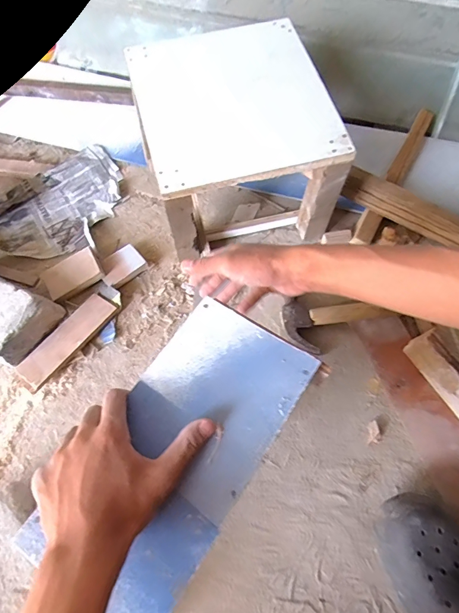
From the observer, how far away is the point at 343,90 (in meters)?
0.807

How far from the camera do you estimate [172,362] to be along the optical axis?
0.367m

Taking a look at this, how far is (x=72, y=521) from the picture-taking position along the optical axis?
270 mm

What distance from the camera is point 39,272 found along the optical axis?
0.679 m

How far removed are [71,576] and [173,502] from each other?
9.4 centimetres

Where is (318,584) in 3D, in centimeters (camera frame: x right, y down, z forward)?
(11.9, 37.2, 50.3)

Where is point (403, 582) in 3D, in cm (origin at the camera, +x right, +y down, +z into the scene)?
(21.5, 34.1, 46.4)

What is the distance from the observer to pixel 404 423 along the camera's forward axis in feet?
1.877

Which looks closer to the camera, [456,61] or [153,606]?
[153,606]

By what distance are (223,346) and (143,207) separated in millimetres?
470

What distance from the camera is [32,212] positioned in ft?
2.369

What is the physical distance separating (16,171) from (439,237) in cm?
82.3

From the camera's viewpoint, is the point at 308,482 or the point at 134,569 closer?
the point at 134,569

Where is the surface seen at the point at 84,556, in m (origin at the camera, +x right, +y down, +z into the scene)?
(-0.098, 0.168, 0.252)

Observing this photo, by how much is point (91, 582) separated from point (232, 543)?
324mm

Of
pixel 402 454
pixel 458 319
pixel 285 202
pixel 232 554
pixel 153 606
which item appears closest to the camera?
pixel 153 606

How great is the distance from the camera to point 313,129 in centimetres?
55.1

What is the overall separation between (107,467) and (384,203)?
0.620 metres

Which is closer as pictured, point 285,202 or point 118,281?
point 118,281

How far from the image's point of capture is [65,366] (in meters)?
0.608

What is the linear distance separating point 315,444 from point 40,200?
2.199 ft

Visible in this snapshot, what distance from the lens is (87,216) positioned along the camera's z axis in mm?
718

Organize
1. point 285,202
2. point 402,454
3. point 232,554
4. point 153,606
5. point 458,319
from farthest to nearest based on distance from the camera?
1. point 285,202
2. point 402,454
3. point 232,554
4. point 458,319
5. point 153,606
